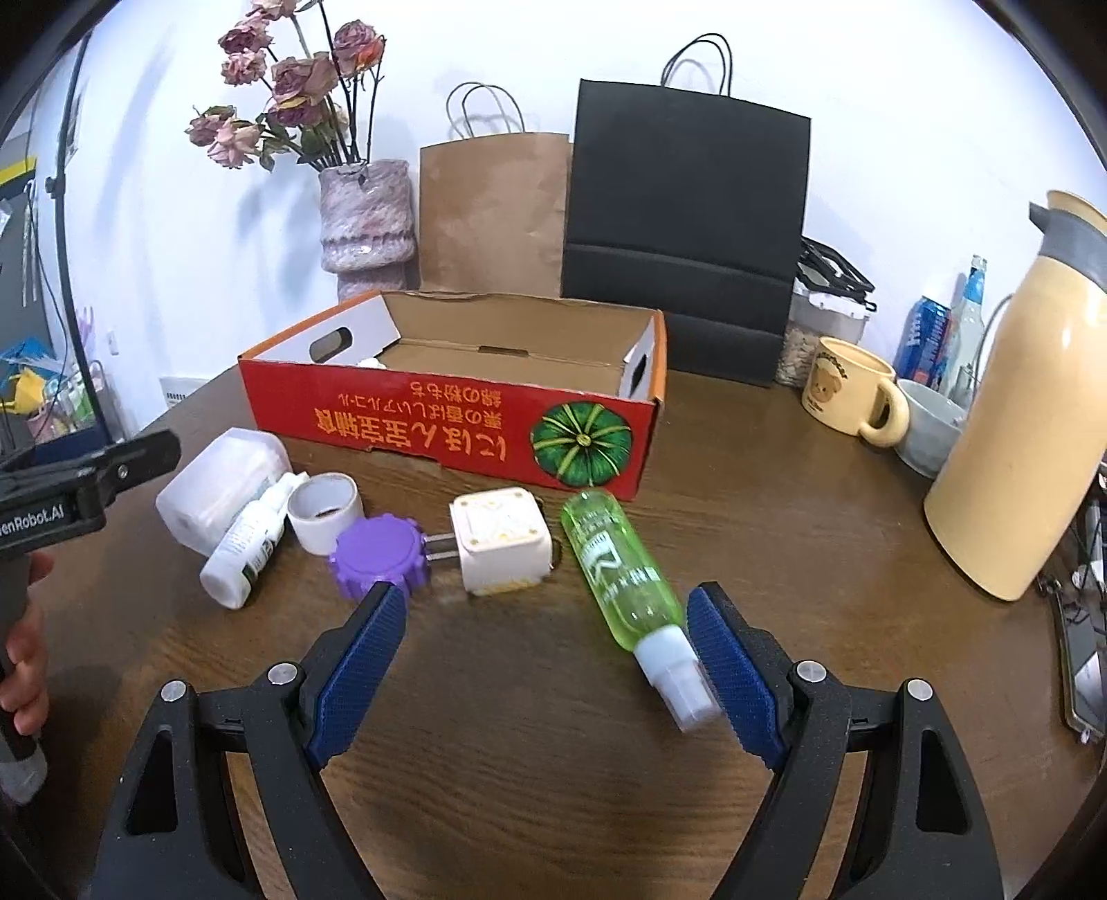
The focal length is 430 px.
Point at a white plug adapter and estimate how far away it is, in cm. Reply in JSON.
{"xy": [499, 541], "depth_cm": 18.5}
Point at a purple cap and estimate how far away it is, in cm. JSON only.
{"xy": [377, 554], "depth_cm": 19.3}
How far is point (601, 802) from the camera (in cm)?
11.9
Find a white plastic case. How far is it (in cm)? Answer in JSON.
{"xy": [221, 477], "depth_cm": 20.3}
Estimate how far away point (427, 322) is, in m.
0.46
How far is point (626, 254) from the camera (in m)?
0.40
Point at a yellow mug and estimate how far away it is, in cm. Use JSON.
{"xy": [851, 394], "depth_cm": 33.7}
